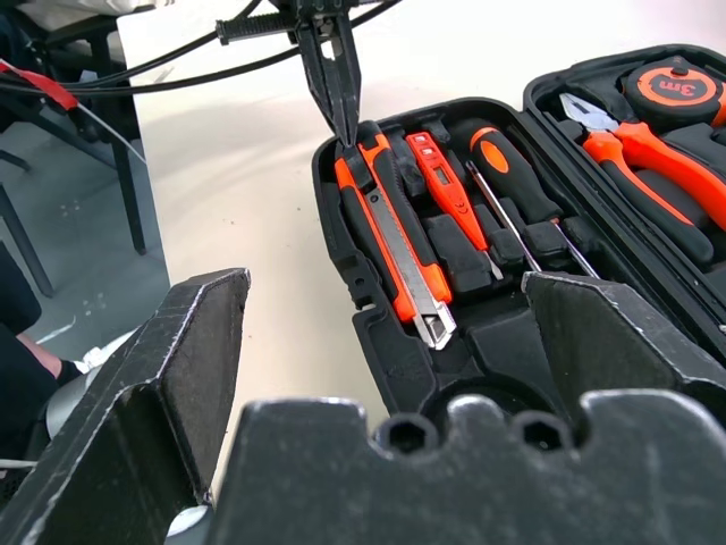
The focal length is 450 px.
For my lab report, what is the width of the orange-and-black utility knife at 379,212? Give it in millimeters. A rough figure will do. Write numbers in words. thirty-two millimetres
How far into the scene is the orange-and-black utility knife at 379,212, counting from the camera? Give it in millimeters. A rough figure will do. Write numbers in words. two hundred forty-six millimetres
